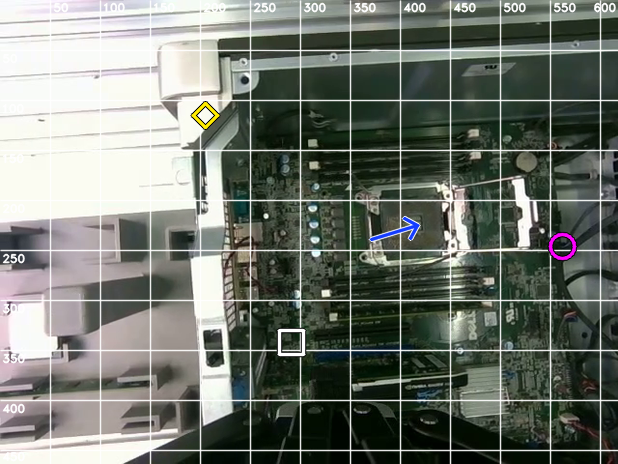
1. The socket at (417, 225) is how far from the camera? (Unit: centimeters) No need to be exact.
Its depth is about 36 cm.
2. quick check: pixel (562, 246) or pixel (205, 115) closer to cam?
pixel (205, 115)
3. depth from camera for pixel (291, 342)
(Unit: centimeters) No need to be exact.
I'd say 35 cm.
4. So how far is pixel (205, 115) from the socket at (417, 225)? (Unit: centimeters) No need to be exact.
The distance is about 22 cm.
